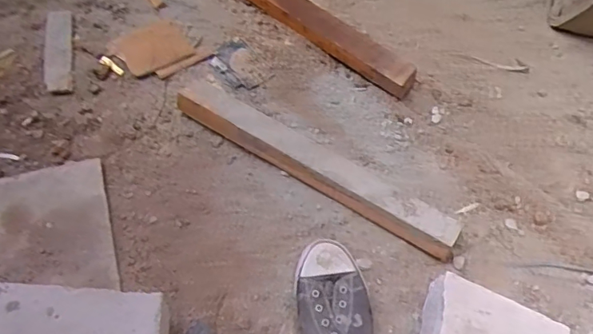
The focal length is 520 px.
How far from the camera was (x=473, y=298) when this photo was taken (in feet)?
2.153

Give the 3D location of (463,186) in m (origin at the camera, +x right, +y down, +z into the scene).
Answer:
(0.271, 0.032, 0.847)

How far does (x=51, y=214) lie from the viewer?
763 mm

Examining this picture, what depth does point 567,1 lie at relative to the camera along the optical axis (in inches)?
43.36

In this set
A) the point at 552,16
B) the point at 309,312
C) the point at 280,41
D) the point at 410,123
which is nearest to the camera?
the point at 309,312

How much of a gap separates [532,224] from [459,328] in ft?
0.920

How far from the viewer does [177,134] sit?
0.885m

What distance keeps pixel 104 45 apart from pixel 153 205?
36.3 cm

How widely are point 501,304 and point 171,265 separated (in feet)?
1.458

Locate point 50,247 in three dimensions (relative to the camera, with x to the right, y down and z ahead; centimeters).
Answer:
(-34.0, 11.1, 72.4)

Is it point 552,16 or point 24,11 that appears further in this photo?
point 552,16

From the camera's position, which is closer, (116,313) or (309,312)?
(116,313)

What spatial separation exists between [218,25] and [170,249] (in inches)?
19.46

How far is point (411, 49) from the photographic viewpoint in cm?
104.7

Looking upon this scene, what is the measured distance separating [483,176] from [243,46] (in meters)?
0.500

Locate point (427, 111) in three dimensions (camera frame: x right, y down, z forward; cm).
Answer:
(23.9, -10.1, 95.0)

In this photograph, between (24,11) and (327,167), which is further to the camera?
(24,11)

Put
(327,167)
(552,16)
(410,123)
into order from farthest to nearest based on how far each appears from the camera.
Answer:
(552,16)
(410,123)
(327,167)

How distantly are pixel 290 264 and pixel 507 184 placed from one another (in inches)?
15.32

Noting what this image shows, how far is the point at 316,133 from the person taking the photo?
881 millimetres

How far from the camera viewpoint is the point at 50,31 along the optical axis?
98.3cm

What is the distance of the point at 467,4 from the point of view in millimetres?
1186

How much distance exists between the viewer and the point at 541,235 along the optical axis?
0.814 m
